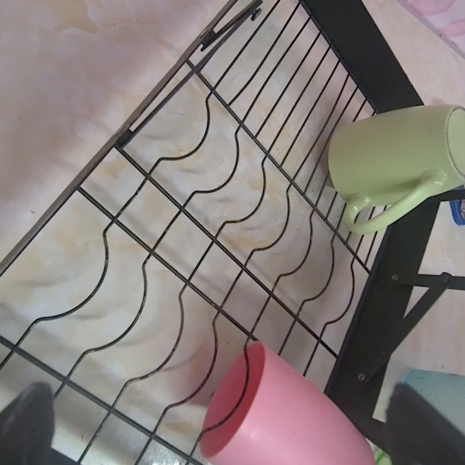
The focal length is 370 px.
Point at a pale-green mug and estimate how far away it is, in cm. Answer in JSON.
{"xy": [405, 154], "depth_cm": 30.3}
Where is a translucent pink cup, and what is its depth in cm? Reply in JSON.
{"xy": [286, 445], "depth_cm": 22.7}
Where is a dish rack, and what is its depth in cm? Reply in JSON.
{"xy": [195, 225], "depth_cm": 29.5}
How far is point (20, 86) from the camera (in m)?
0.245
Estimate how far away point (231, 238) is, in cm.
31.3
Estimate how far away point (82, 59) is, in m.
0.268
